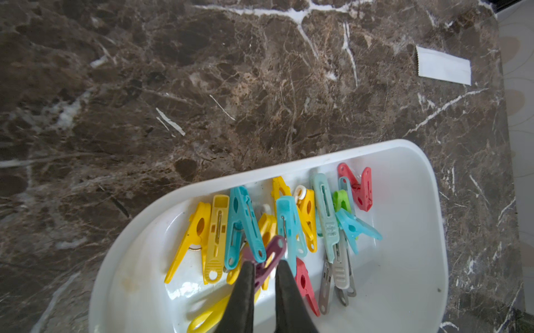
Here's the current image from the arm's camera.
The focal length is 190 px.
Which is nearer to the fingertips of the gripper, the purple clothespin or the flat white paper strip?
Comparing distances from the fingertips to the purple clothespin and to the flat white paper strip, the shorter one belongs to the purple clothespin.
